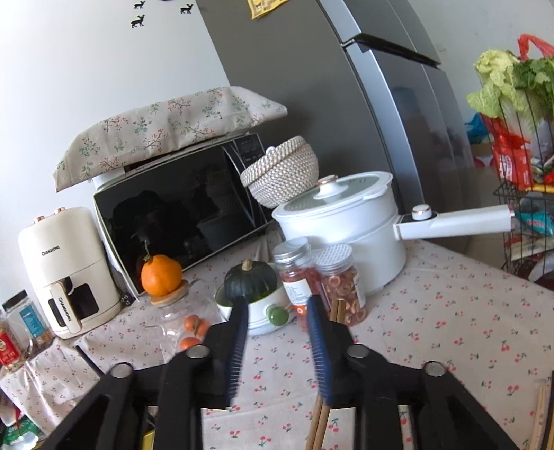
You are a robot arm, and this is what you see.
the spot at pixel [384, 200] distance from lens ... 0.380 m
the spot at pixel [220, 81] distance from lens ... 0.931 m
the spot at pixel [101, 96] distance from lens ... 0.672 m
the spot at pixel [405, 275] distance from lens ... 0.430 m
